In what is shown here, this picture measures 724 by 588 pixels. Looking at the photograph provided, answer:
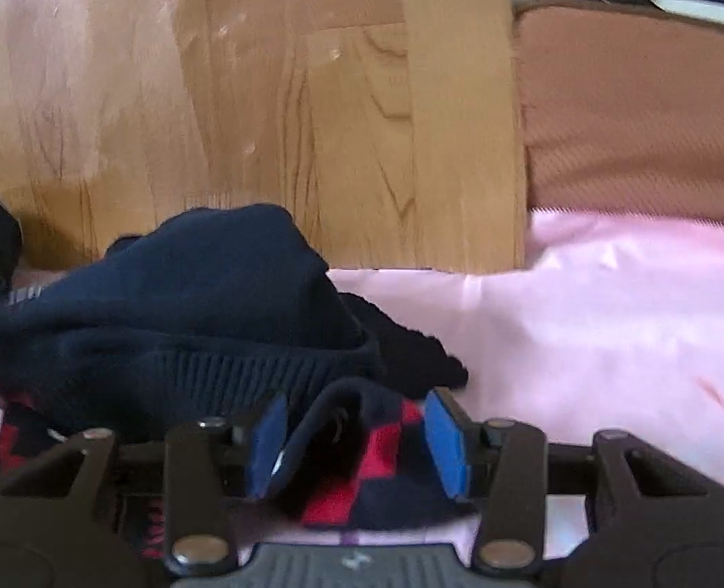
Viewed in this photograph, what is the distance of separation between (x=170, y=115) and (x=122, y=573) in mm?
541

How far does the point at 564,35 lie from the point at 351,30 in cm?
20.5

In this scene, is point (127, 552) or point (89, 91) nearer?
point (127, 552)

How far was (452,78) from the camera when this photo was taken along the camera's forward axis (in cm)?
45.3

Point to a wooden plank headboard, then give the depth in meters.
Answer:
[198,61], 0.483 meters

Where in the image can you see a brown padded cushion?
(665,110)

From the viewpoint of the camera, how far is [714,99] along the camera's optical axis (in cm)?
39.8

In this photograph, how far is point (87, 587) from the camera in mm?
45

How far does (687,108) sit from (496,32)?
203 mm

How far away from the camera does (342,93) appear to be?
0.477 metres

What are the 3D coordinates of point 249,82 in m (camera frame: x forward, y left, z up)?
(0.487, 0.114, 0.215)

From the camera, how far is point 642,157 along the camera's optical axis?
0.424 m

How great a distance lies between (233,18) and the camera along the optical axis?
0.461m

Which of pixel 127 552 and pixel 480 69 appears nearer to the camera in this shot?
pixel 127 552

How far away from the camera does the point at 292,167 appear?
1.674 ft

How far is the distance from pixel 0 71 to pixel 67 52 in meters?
0.111

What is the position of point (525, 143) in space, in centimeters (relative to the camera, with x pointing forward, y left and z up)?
(45.8, -15.4, 14.1)

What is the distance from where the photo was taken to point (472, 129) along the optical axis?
1.532 ft
